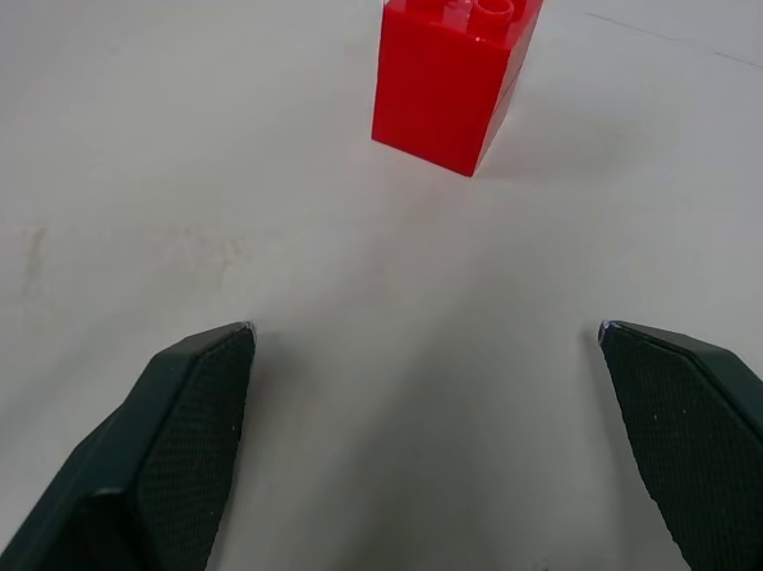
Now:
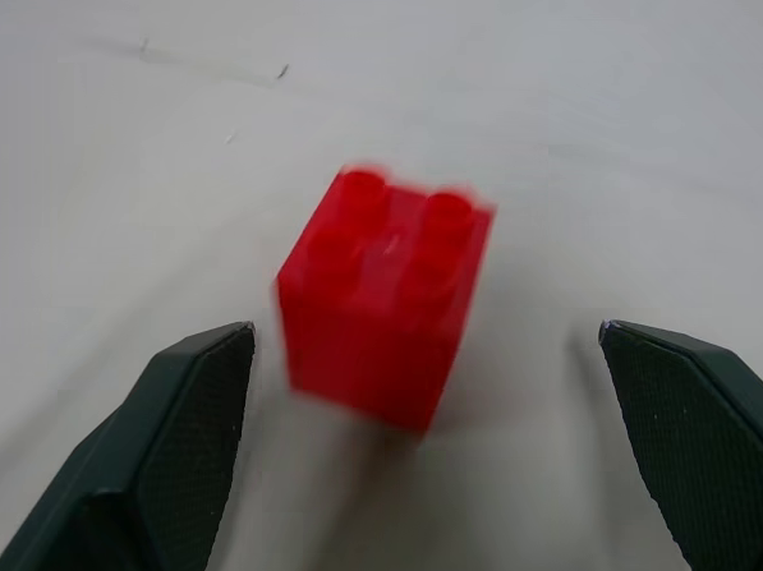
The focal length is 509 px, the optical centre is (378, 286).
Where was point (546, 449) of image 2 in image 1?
[553, 199]
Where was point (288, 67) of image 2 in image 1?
out of view
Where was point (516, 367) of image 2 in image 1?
[539, 148]
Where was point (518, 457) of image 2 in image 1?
[530, 201]
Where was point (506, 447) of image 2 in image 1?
[523, 195]
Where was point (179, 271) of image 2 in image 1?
[279, 61]
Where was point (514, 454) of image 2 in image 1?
[528, 199]
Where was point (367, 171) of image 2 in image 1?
out of view
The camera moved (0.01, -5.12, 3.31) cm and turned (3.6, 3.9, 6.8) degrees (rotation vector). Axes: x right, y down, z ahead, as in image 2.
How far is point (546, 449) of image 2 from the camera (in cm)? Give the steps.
In image 1: (553, 199)
Lens distortion: small
With the camera's turn undone = (553, 199) rotated by (-3.6, -3.9, -6.8) degrees = (504, 216)
Parallax in y = 216 - 449 = -233 px
Pixels from centre = 216 - 286 = -70 px
Depth = (focal length · move down - pixels from centre · move ahead) / parallax = (509 · (-5.12) - (-70) · 3.31) / (-233) = (-2606.08 - (-231.7)) / (-233) = -2374.38 / (-233) = 10.2 cm
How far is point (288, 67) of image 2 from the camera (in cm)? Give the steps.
In image 1: out of view, so can't triangulate
Depth by eye ≈ 18.8 cm
